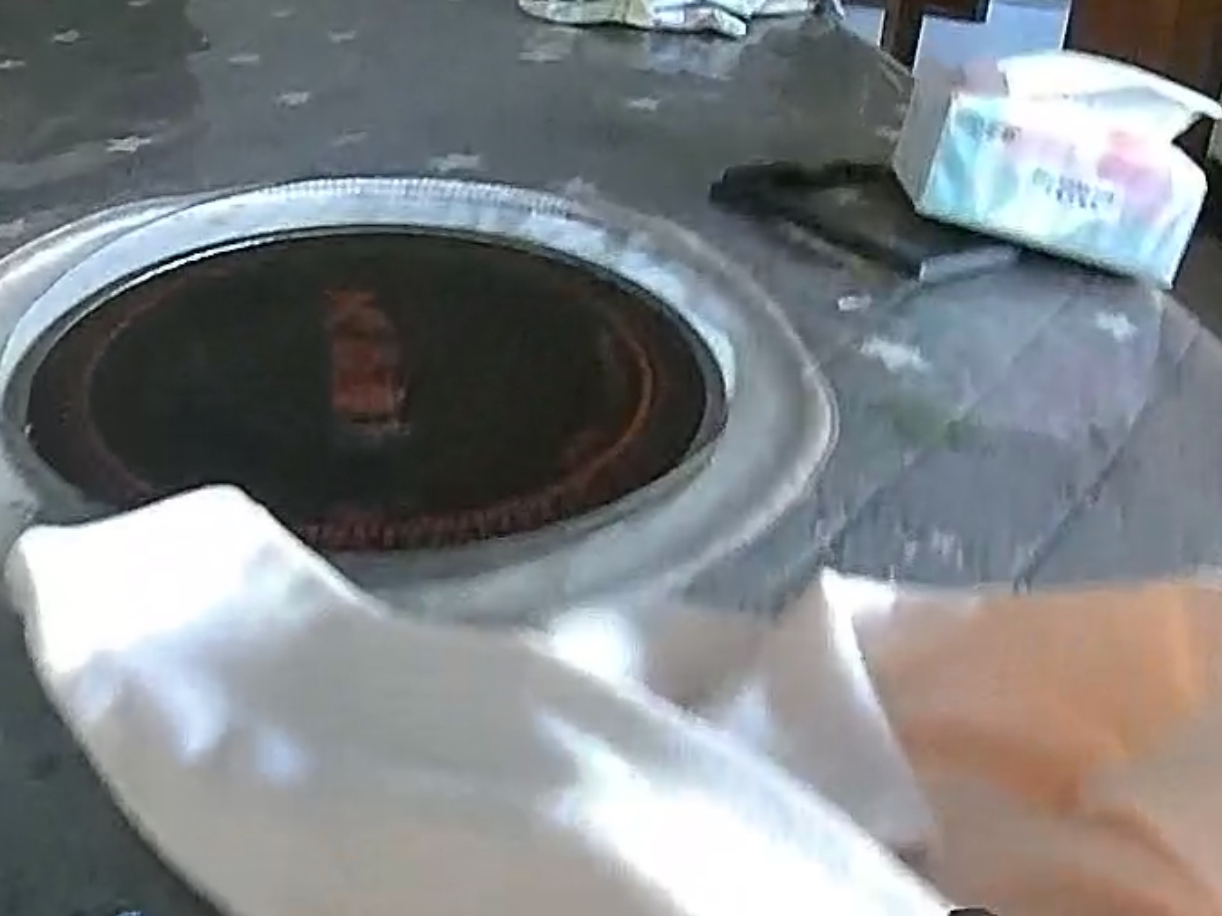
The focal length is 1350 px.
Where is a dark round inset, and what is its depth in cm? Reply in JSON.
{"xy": [399, 391], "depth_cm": 43.0}
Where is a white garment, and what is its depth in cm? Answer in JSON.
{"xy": [589, 889], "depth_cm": 19.8}
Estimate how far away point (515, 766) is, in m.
0.234
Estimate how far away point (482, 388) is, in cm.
43.5
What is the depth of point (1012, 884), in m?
0.222
